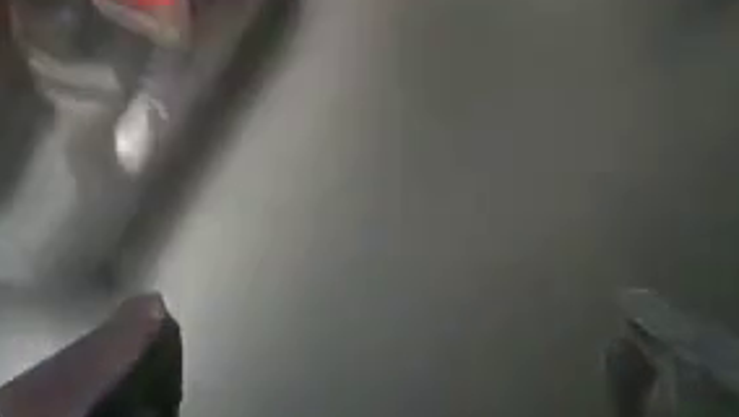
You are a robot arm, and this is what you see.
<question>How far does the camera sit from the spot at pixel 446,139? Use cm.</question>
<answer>32.3 cm</answer>
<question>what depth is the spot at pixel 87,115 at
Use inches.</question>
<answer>11.7 in</answer>
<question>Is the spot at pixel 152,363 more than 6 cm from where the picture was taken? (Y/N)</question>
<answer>Y</answer>
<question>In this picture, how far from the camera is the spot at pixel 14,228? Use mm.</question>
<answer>281 mm</answer>
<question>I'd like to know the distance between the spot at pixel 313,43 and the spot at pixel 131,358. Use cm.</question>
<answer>25.6 cm</answer>
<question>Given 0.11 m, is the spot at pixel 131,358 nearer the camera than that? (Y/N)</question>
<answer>Y</answer>
